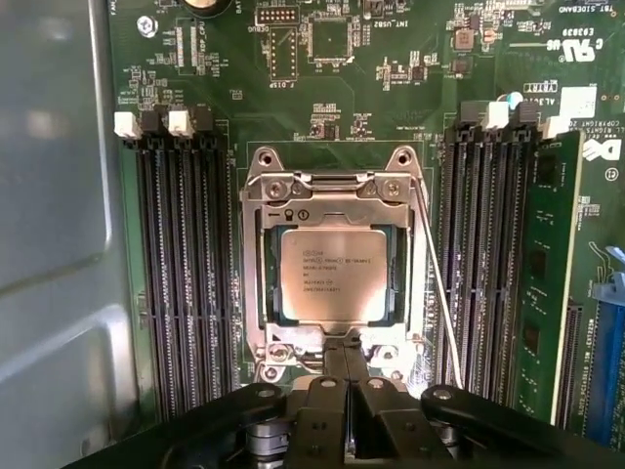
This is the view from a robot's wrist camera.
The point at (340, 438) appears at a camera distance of 0.08 metres.
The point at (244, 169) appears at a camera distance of 0.16 metres.
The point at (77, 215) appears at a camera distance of 0.14 metres.
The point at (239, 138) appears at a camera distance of 0.16 metres.
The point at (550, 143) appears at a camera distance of 0.13 metres.
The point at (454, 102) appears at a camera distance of 0.15 metres.
